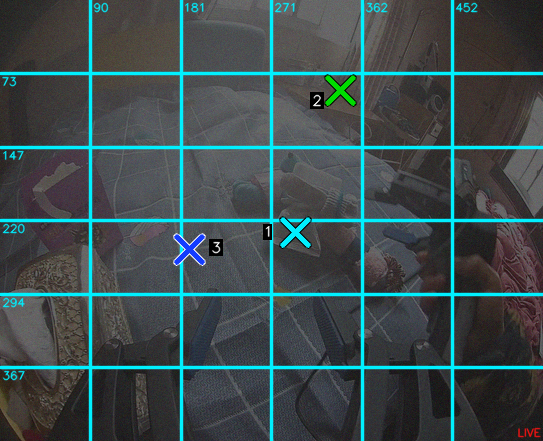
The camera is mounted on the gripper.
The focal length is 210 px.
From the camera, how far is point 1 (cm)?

29.0 centimetres

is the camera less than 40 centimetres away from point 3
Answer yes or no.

yes

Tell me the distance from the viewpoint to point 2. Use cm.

116.4 centimetres

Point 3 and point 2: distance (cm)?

153.5 centimetres

